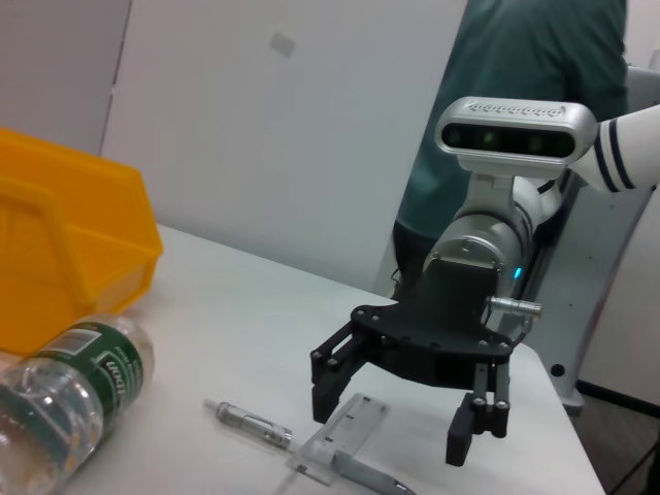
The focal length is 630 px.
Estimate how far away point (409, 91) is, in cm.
79.0
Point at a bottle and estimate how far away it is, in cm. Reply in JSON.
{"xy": [62, 397], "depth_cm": 30.4}
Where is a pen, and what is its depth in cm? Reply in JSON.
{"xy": [248, 421], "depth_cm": 41.4}
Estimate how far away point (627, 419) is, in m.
2.733
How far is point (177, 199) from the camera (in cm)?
84.6
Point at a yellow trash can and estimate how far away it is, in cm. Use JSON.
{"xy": [62, 258], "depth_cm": 39.6}
